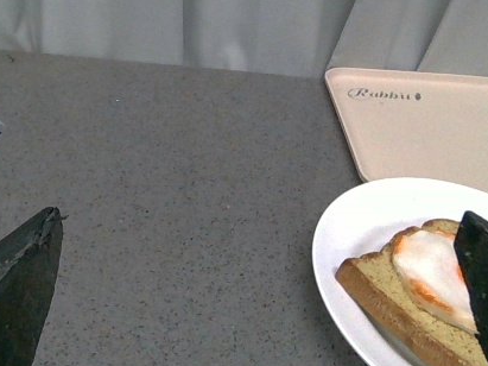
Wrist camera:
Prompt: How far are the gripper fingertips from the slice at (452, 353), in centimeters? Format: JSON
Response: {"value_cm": 25.3}

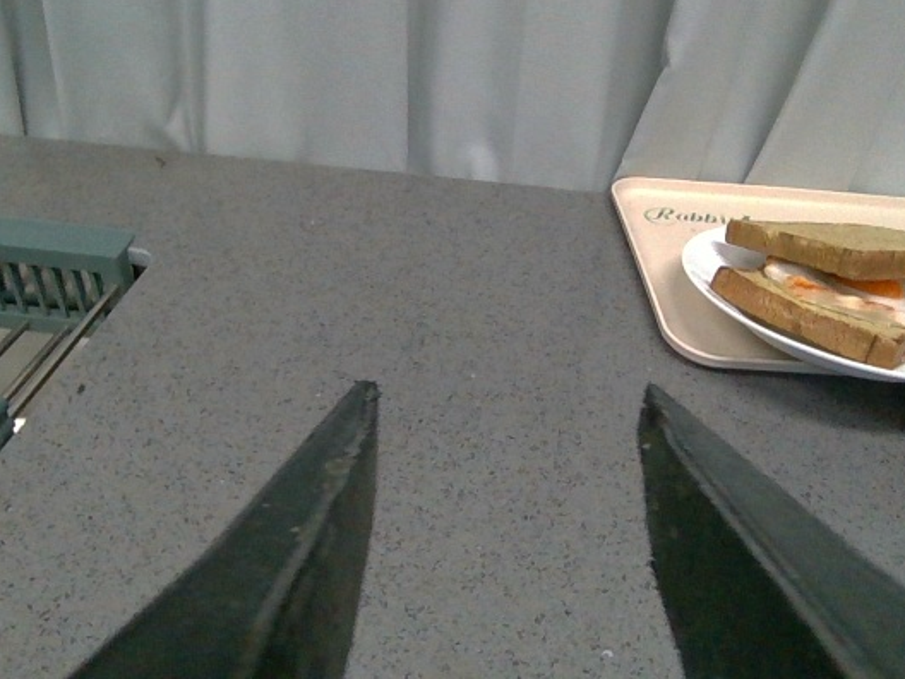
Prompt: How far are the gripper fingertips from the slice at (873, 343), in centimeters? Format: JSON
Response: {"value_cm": 39.3}

